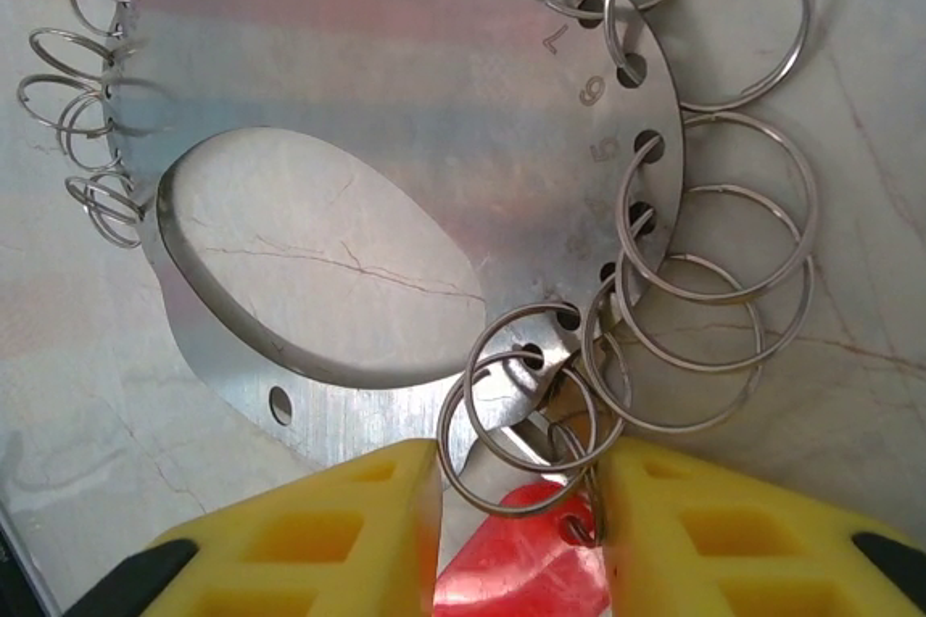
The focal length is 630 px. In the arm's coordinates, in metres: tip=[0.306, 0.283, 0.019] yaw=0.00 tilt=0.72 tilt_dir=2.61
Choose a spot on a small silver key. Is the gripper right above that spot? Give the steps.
Small silver key: pixel (538, 437)
Where the gripper would land: (541, 455)
Error right in the image ≈ -0.002 m
Error up in the image ≈ 0.002 m
Image right, in the arm's axes = (cos(yaw), sin(yaw)) = (cos(0.00), sin(0.00)) = (1.000, 0.000)
Image up, in the arm's axes = (-sin(yaw), cos(yaw)) = (0.000, 1.000)
Move = error right * image right + error up * image up = -0.002 * (1.000, 0.000) + 0.002 * (0.000, 1.000) = (-0.002, 0.002) m
New position = tip + move = (0.306, 0.283) + (-0.002, 0.002) = (0.304, 0.285) m
Distance to move = sqrt((-0.002)^2 + 0.002^2) = 0.003 m
Lined up (within 0.02 m)? 0.003 < 0.02, so yes
